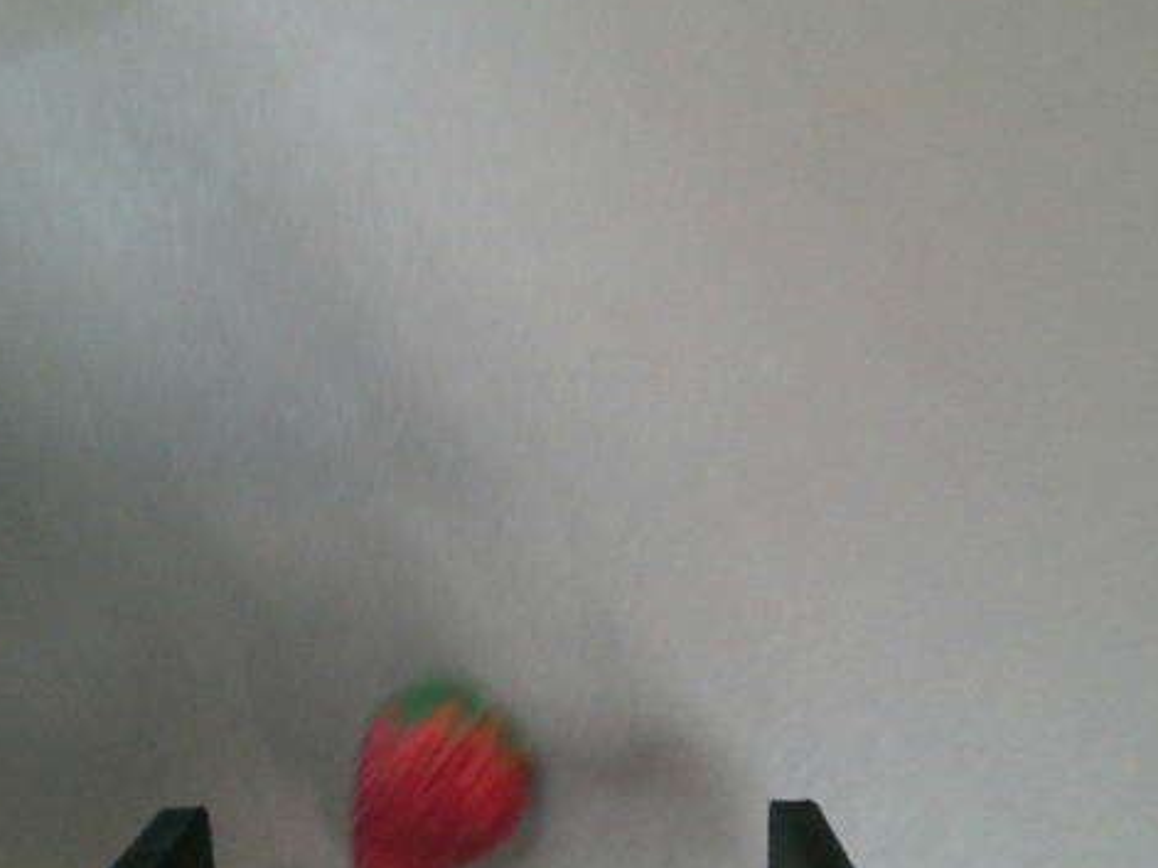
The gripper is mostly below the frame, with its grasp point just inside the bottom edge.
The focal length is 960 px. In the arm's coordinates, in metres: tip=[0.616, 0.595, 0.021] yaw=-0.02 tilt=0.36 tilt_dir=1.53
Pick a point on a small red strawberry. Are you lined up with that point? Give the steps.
Small red strawberry: pixel (441, 788)
Where the gripper would land: (497, 824)
Error right in the picture ≈ -0.010 m
Error up in the picture ≈ 0.007 m
Picture right, in the arm's axes = (cos(yaw), sin(yaw)) = (cos(-0.02), sin(-0.02)) = (1.000, -0.020)
Picture up, in the arm's axes = (-sin(yaw), cos(yaw)) = (0.020, 1.000)
Move = error right · picture right + error up · picture up = -0.010 · (1.000, -0.020) + 0.007 · (0.020, 1.000) = (-0.010, 0.007) m
Goal = tip + move = (0.616, 0.595) + (-0.010, 0.007) = (0.606, 0.602) m
Length of the move = √((-0.010)² + 0.007²) = 0.012 m
Lined up (within 0.02 m)? 0.012 < 0.02, so yes
